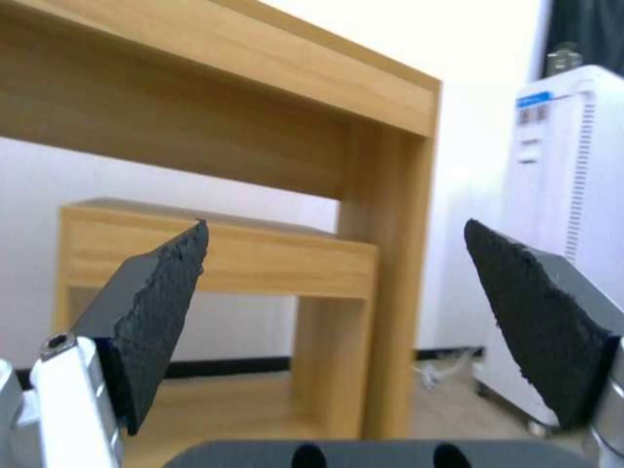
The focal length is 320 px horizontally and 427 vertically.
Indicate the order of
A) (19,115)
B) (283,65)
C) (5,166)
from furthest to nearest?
(5,166) → (19,115) → (283,65)

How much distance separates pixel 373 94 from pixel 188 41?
30.3 cm

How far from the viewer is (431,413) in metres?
1.190

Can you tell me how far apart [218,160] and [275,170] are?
14.7 cm

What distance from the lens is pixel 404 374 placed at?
65.0cm

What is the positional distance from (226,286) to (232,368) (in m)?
0.676

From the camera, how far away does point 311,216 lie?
3.888ft

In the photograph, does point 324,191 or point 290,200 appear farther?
point 290,200

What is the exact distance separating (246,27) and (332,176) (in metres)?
0.454

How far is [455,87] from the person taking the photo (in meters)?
1.391

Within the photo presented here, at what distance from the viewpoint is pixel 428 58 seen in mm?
1327

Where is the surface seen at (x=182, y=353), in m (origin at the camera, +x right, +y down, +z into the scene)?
(-0.433, 0.298, 1.040)

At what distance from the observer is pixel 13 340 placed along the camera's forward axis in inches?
35.13

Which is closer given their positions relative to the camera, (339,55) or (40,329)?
(339,55)

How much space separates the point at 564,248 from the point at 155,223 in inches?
53.24

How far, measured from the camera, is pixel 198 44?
44.8 cm

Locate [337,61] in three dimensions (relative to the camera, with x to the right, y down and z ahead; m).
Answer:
(0.041, -0.217, 0.521)

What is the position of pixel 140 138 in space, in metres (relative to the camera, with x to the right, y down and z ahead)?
(-0.396, -0.165, 0.715)

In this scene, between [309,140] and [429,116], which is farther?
[309,140]

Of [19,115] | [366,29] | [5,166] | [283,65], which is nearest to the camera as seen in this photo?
[283,65]

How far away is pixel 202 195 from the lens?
3.457 feet

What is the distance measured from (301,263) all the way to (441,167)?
41.94 inches

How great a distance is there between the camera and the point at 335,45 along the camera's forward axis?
0.520 metres
